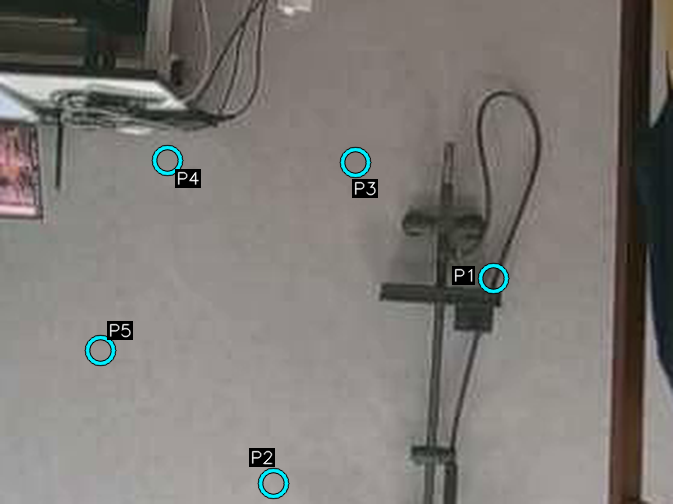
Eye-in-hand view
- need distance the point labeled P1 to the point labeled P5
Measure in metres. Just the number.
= 0.95
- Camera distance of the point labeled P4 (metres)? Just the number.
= 2.34
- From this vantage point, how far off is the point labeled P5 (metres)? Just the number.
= 2.33
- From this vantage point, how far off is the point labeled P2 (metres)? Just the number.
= 2.28
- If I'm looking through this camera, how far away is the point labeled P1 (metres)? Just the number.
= 2.25
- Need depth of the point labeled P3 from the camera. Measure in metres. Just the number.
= 2.30
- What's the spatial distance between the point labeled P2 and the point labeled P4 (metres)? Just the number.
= 0.81
